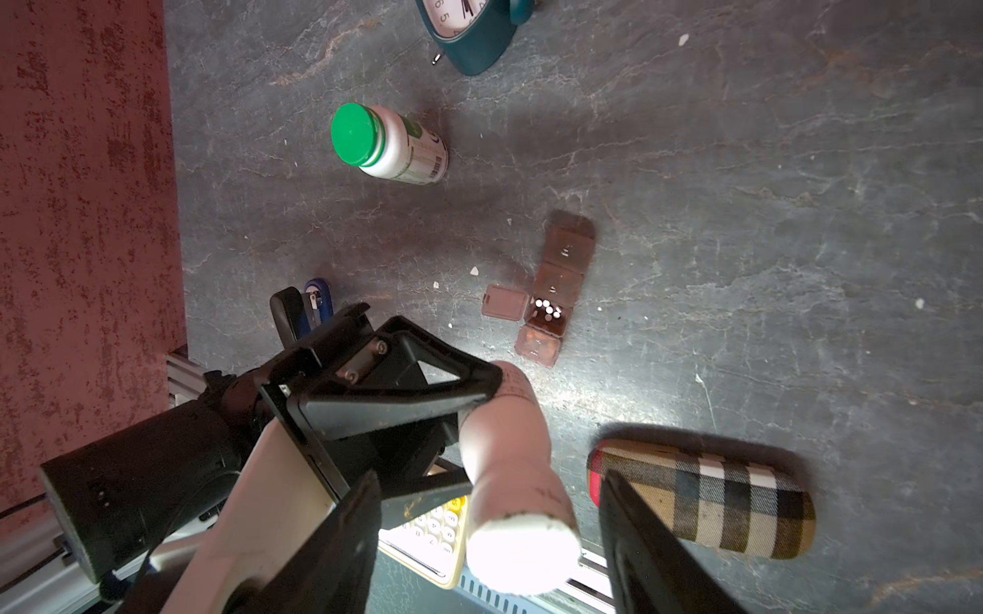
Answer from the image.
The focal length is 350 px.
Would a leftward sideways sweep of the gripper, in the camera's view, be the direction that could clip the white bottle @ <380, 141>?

yes

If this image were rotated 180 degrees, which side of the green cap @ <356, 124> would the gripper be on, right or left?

left

